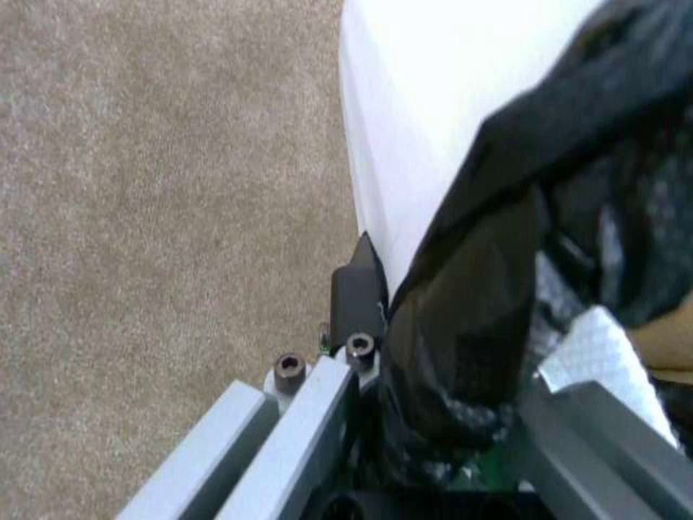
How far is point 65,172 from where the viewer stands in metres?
0.292

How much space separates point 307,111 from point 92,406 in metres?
0.316

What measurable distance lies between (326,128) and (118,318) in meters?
0.279

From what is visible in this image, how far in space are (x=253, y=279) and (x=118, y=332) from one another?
0.125 meters

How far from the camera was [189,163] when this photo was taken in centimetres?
35.0

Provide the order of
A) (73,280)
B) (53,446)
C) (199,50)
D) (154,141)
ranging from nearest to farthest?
(53,446), (73,280), (154,141), (199,50)

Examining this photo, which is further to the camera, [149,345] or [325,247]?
[325,247]

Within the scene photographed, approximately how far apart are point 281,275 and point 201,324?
9.2 cm

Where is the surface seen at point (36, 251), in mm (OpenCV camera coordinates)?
(-242, -3, 274)

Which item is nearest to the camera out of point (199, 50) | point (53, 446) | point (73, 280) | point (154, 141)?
point (53, 446)

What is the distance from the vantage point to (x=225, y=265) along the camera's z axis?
0.356 m

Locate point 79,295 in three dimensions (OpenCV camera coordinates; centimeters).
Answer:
(-21.6, 2.3, 28.6)

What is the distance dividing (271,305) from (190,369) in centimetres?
9.3

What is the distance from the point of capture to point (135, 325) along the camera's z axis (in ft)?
0.999

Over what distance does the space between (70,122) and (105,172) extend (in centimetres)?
3.9

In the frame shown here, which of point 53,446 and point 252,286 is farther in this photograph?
point 252,286

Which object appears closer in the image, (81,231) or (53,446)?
(53,446)

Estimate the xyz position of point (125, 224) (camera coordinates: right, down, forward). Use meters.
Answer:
(-0.195, -0.021, 0.311)

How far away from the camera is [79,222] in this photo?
293mm

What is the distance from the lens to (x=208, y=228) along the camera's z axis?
352mm

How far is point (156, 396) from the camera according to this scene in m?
0.306

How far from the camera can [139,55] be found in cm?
33.8

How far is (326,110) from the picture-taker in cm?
45.3
